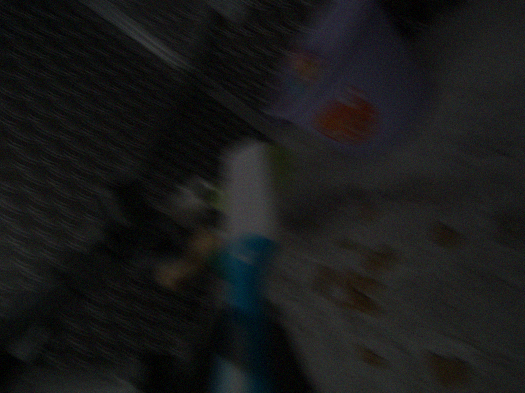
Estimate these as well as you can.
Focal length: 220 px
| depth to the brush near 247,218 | 12.9 cm. |
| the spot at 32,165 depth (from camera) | 54.5 cm. |
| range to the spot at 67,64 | 60.5 cm. |
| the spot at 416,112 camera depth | 33.8 cm. |
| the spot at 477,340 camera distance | 20.3 cm. |
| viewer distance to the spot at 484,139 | 26.7 cm. |
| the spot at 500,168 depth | 24.3 cm. |
